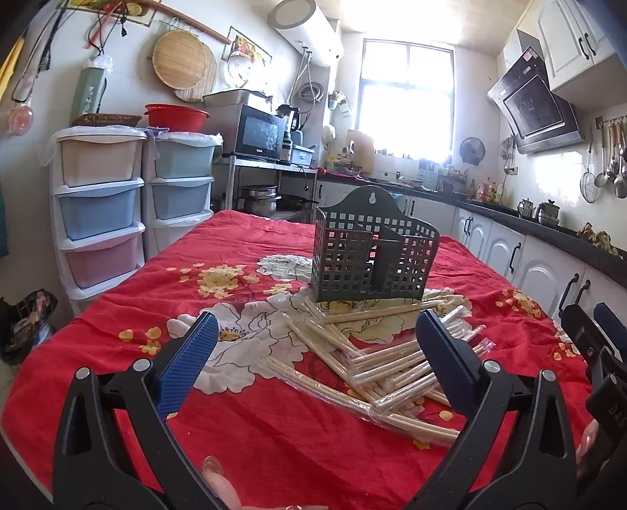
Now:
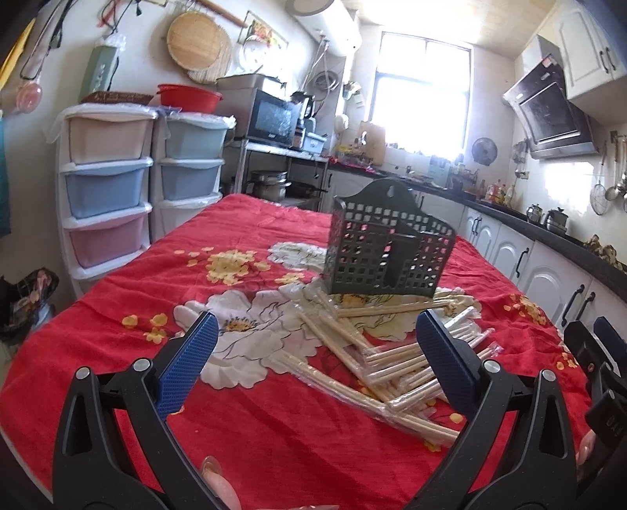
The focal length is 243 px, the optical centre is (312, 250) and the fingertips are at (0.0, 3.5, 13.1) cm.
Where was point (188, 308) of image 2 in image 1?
[181, 321]
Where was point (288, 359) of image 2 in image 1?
[275, 365]
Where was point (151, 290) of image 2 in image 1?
[145, 305]
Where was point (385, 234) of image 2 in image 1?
[367, 240]
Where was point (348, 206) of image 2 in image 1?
[331, 216]
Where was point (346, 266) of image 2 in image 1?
[331, 274]
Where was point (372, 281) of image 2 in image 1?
[358, 287]
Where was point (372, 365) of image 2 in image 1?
[356, 367]
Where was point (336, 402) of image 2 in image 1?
[321, 404]
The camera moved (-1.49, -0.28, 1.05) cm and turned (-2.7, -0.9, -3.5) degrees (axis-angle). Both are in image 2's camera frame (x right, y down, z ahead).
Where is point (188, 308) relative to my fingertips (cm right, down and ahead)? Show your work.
Same point in image 1: (181, 321)
Lens distortion: too large to triangulate
Estimated depth ≈ 21.7 cm
Right of the camera ≈ -12.6 cm
Down from the camera ≈ 5.9 cm
From the fingertips = (right, down, depth) − fingertips = (-12.6, 5.9, 21.7) − (0.0, 3.5, 13.1) = (-12.6, 2.4, 8.6) cm
Between the fingers? no
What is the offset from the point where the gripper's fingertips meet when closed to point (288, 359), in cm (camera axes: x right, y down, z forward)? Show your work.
Same point in image 1: (275, 365)
Lens distortion: too large to triangulate
Estimated depth ≈ 19.5 cm
Right of the camera ≈ -2.1 cm
Down from the camera ≈ 9.5 cm
From the fingertips = (right, down, depth) − fingertips = (-2.1, 9.5, 19.5) − (0.0, 3.5, 13.1) = (-2.1, 6.0, 6.4) cm
Between the fingers? no
